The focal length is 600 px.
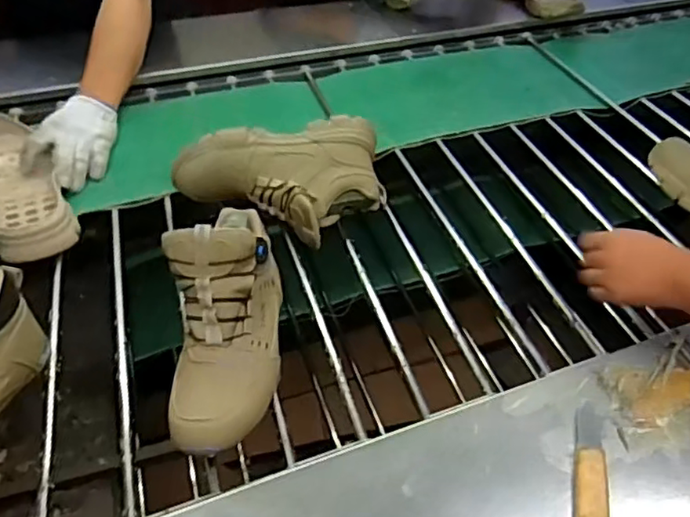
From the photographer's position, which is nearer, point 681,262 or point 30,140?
point 681,262

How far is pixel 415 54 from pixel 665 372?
86.2 centimetres

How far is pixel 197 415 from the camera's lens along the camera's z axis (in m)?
0.563

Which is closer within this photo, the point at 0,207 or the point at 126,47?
the point at 0,207

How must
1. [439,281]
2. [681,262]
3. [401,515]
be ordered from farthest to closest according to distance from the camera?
[439,281], [681,262], [401,515]

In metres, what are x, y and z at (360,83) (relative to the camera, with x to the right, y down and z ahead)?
(0.032, -0.328, 1.136)

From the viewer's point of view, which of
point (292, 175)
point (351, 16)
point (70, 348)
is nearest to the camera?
point (292, 175)

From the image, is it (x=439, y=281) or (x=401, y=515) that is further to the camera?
(x=439, y=281)

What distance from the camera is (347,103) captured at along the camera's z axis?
3.601ft

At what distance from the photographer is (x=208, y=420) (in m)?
0.562

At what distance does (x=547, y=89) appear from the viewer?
3.475ft

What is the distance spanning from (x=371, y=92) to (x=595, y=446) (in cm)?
78.7

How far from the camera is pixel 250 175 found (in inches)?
32.10

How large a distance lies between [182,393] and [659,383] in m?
0.462

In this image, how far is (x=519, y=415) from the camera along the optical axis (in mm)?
556

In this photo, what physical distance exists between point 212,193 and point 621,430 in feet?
1.876

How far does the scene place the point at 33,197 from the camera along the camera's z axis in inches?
34.34

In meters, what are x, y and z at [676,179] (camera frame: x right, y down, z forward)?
(0.471, -0.113, 0.801)

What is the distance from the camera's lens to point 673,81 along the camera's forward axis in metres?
1.095

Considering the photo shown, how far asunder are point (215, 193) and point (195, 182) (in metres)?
0.028

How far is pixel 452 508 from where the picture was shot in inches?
19.54

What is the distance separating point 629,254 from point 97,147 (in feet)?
2.463

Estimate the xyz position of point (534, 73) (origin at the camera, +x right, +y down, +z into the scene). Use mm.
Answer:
(357, -350, 1096)
